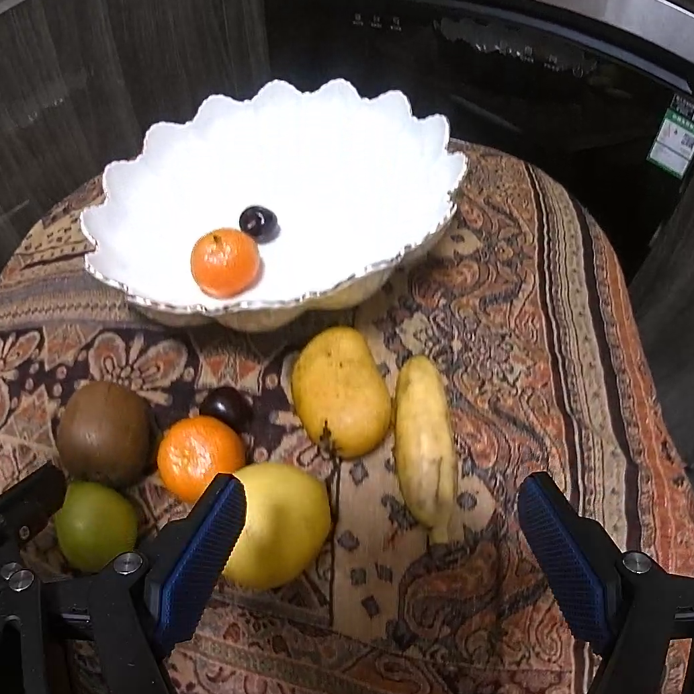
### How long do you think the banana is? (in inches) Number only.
3.8

